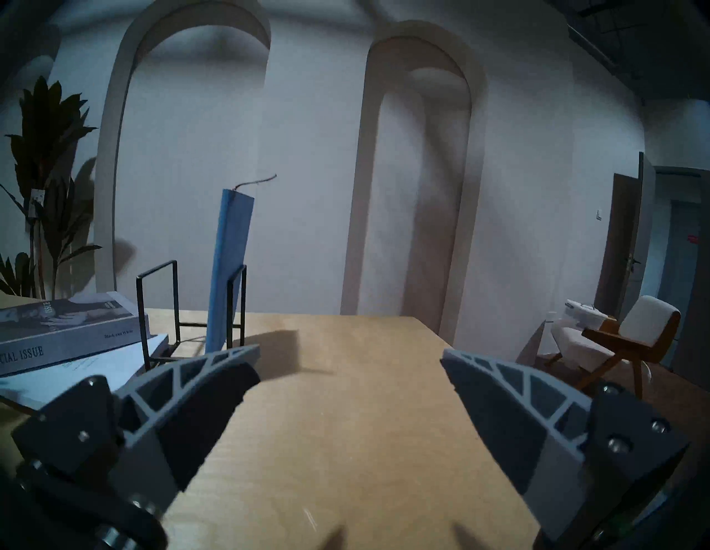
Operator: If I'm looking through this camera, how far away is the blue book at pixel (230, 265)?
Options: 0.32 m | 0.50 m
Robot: 0.32 m
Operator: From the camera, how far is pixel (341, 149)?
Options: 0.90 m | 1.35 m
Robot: 1.35 m
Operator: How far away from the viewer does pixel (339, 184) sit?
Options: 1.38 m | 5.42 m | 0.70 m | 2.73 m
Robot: 1.38 m
